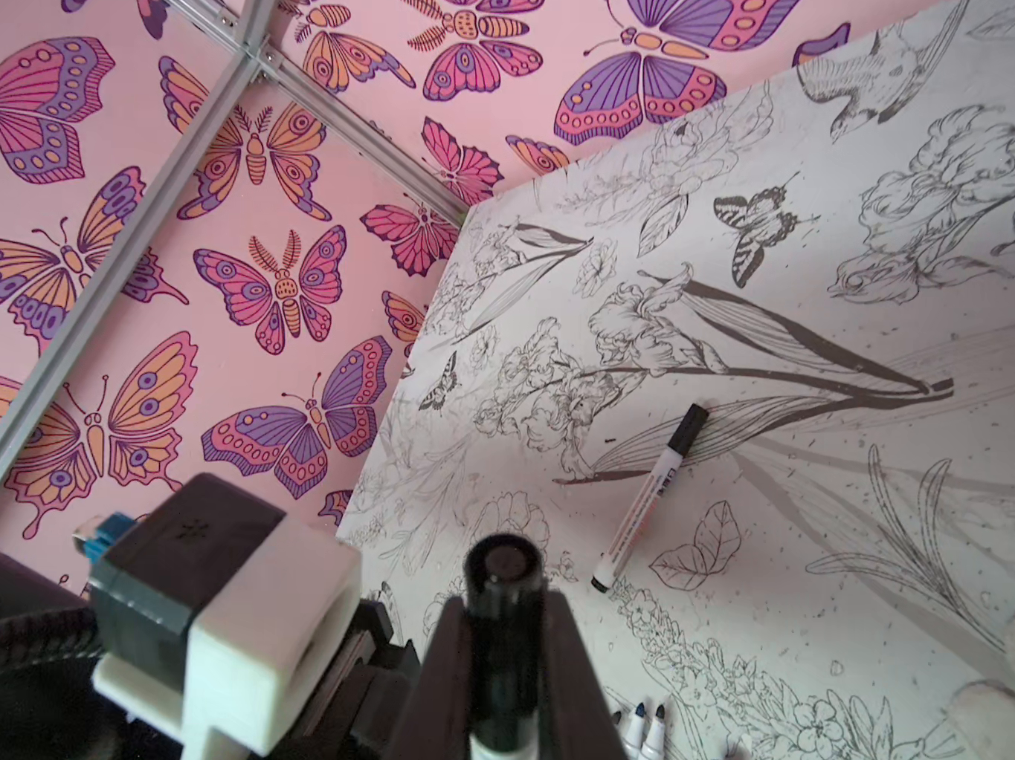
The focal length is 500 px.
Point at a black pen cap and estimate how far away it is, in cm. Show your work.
Position in the image: (502, 562)
Opposite edges: (503, 533), (511, 751)
Apparent size = √((511 - 503)² + (751 - 533)²) = 218 px
Real size ≈ 3.7 cm
Distance = focal length · real size / apparent size = 500 · 3.7 / 218 = 8.5 cm
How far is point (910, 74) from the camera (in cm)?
34.6
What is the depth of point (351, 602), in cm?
11.8
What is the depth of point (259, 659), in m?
0.091
